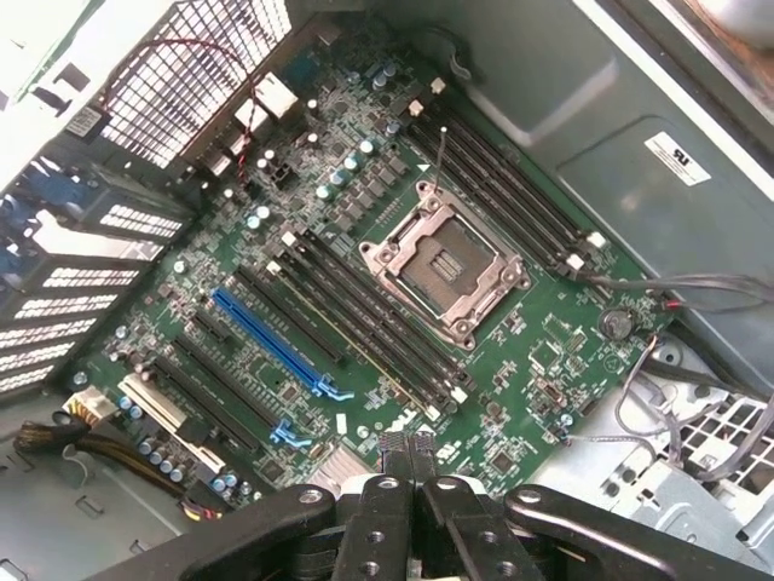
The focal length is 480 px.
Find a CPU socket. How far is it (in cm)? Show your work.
Pixel: (444, 265)
Edges: (401, 223), (491, 307)
Apparent span = sqrt((491 - 401)**2 + (307 - 223)**2) = 123 px
Actual span ~ 8.3 cm
Distance from the camera = focal length * actual span / apparent span = 480 * 8.3 / 123 = 32.4 cm
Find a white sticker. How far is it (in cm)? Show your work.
Pixel: (665, 148)
Edges: (655, 137), (699, 182)
Apparent span = sqrt((699 - 655)**2 + (182 - 137)**2) = 63 px
Actual span ~ 2.9 cm
Distance from the camera = focal length * actual span / apparent span = 480 * 2.9 / 63 = 22.1 cm
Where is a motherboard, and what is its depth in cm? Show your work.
Pixel: (364, 291)
Edges: (214, 490), (516, 147)
Apparent span = sqrt((516 - 214)**2 + (490 - 147)**2) = 457 px
Actual span ~ 30.8 cm
Distance from the camera = focal length * actual span / apparent span = 480 * 30.8 / 457 = 32.4 cm
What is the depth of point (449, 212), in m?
0.317
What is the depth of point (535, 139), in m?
0.305
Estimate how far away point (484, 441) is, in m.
0.329
